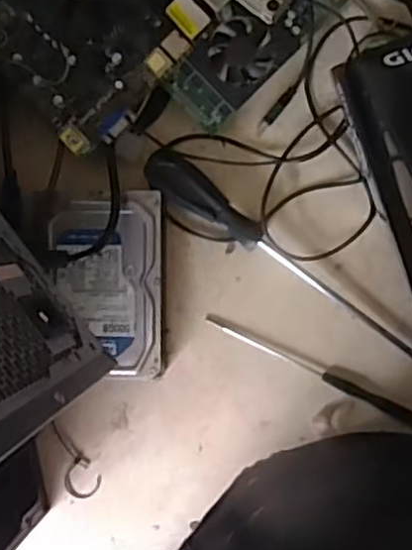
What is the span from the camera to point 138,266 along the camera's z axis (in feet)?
1.687

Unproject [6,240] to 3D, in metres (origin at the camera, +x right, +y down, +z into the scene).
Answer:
(-0.103, -0.018, 0.353)

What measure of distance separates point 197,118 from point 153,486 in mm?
292

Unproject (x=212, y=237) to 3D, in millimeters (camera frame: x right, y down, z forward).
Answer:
(5, -30, 531)

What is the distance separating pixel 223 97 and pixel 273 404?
0.238 m

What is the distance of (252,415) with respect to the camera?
0.539 meters

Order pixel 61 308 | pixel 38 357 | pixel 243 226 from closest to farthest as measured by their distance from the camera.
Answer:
pixel 38 357 → pixel 61 308 → pixel 243 226

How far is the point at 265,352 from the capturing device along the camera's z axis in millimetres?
529

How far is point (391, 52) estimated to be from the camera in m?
0.396

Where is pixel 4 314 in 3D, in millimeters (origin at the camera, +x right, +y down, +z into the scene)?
(-87, 17, 297)

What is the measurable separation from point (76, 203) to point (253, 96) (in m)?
0.157

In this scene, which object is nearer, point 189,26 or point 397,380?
point 189,26

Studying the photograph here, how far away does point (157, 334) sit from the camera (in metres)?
0.520

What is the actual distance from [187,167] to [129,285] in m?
0.100

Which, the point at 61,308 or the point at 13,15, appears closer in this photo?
the point at 61,308

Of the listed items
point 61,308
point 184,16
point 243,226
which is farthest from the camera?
point 243,226

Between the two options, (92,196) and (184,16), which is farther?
(92,196)

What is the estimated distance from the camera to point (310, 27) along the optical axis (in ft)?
1.573

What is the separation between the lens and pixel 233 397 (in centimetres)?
53.9

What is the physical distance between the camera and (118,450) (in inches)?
21.82

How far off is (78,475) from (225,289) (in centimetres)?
19.0

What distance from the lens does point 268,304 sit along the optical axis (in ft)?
1.738

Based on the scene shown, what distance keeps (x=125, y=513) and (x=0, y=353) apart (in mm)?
329
